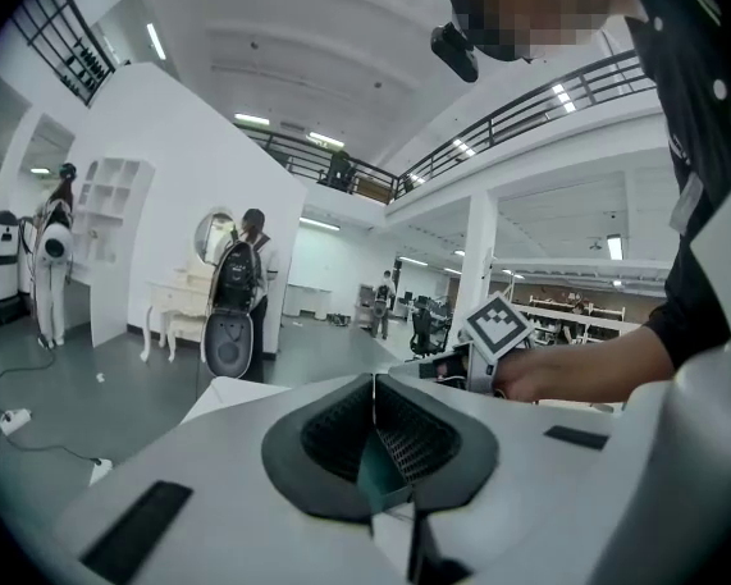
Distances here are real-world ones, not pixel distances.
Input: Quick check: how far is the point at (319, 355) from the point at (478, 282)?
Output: My estimate is 2.2 meters.
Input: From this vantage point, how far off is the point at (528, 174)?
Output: 1.3 meters.
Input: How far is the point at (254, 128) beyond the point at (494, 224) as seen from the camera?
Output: Around 1.0 meters, I think.
